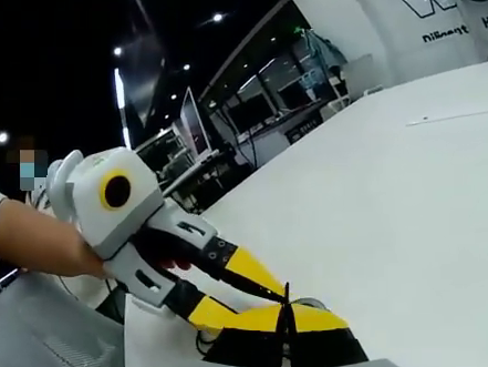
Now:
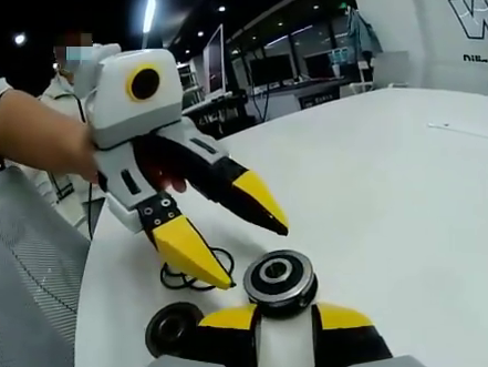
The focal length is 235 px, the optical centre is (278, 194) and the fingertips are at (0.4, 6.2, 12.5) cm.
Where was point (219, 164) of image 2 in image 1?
[209, 248]
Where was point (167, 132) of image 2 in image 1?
[156, 221]
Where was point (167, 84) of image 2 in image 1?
[138, 184]
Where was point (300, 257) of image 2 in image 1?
[312, 302]
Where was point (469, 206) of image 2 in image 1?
[463, 196]
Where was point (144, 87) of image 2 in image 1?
[117, 195]
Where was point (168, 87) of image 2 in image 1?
[139, 185]
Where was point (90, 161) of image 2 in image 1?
[101, 270]
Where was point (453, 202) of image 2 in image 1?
[446, 198]
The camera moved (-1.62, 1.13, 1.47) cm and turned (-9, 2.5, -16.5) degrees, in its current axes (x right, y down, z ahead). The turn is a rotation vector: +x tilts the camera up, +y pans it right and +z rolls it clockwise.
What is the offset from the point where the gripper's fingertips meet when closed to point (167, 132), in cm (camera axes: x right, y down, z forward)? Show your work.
In image 1: (156, 221)
Lens distortion: too large to triangulate
Estimated depth ≈ 16.9 cm
Right of the camera ≈ -8.9 cm
Down from the camera ≈ -5.0 cm
Offset = (right, down, depth) - fingertips = (-8.9, -5.0, 16.9) - (0.4, 6.2, 12.5) = (-9.3, -11.2, 4.4) cm
Would closing now pinch that exact spot? no
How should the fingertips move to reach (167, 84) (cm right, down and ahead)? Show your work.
In image 1: (138, 184)
Lens distortion: too large to triangulate
Estimated depth ≈ 14.8 cm
Right of the camera ≈ -8.3 cm
Down from the camera ≈ -8.2 cm
Offset = (right, down, depth) - fingertips = (-8.3, -8.2, 14.8) - (0.4, 6.2, 12.5) = (-8.7, -14.4, 2.3) cm
Would closing now pinch that exact spot? no
